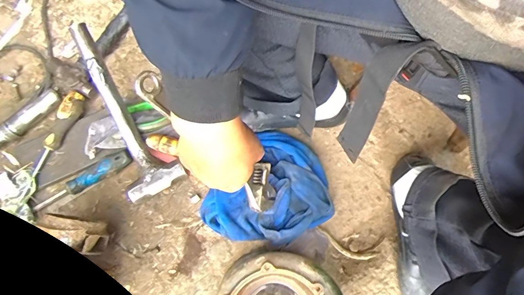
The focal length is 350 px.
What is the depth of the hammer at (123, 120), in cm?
58.5
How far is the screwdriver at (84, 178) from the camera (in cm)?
61.3
